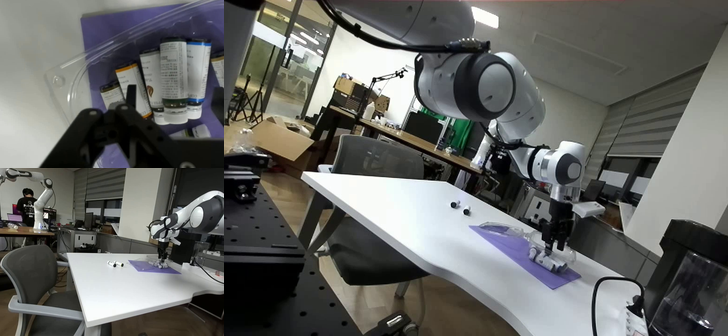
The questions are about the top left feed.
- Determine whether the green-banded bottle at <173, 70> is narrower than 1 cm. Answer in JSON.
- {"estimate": false}
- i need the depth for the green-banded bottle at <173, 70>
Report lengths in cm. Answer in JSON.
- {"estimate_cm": 18.2}
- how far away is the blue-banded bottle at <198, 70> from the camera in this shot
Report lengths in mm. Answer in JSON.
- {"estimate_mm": 179}
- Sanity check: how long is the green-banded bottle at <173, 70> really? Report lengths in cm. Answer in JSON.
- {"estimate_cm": 8.5}
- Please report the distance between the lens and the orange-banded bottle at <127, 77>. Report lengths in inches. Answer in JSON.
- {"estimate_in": 7.6}
